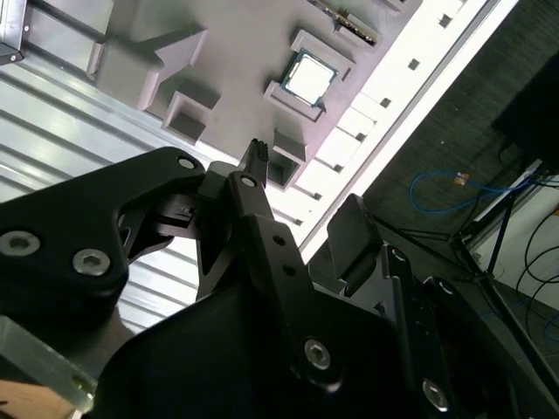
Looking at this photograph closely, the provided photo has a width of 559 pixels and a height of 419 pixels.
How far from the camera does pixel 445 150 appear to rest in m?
1.246

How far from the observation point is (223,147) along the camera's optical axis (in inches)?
13.87

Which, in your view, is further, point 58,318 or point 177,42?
point 177,42

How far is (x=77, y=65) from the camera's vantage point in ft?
1.047

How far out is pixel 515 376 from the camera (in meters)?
0.091

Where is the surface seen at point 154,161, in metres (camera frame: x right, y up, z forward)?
(-0.037, 0.013, 0.102)

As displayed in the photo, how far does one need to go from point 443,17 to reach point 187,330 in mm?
328

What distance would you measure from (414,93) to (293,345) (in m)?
0.315

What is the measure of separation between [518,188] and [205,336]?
3.988 feet

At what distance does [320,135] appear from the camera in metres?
0.342

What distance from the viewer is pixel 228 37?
0.972 ft

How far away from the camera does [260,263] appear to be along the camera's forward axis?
0.083 m

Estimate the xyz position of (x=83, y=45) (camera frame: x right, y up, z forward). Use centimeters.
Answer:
(-17.7, 14.6, 30.9)

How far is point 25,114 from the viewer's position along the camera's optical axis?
1.134 feet

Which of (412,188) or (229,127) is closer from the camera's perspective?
(229,127)

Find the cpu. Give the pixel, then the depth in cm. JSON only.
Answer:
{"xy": [310, 78], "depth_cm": 29.9}

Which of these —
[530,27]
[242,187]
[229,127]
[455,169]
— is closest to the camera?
[242,187]

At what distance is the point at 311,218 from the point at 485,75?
1.039 meters
